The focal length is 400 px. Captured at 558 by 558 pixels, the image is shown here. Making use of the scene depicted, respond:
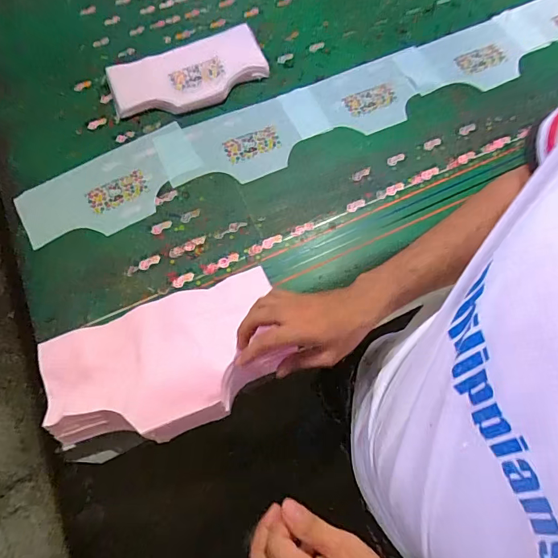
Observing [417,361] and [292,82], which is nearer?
[417,361]

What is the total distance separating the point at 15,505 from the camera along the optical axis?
114.0 cm

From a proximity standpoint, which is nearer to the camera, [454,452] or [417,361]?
[454,452]

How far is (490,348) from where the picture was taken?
0.272 meters

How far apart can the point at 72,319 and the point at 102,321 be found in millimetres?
55

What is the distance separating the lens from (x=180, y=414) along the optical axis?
1.645 feet

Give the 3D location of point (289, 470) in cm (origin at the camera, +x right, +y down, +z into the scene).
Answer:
(4.1, 73.3, 160.8)

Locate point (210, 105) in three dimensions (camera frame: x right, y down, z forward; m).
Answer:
(-0.131, -0.335, 0.757)

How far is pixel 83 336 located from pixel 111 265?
5.06 inches

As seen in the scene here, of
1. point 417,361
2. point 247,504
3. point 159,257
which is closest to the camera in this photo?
point 417,361

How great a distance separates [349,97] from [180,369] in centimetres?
58.1

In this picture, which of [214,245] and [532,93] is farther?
[532,93]

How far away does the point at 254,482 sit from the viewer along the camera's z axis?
1584 mm

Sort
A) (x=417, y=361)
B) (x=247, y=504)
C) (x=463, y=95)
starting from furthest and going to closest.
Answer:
(x=247, y=504) → (x=463, y=95) → (x=417, y=361)

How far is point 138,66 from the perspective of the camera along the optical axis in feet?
2.470

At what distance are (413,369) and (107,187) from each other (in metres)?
0.571

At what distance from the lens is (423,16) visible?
84.8 cm

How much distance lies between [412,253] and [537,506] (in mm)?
273

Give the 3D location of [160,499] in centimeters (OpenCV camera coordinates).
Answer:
(-41.5, 76.9, 147.7)

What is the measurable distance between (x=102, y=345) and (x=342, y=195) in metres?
0.438

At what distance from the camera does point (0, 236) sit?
1.752 metres

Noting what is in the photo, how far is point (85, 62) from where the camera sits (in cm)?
85.2

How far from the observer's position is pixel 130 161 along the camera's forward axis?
0.704 meters
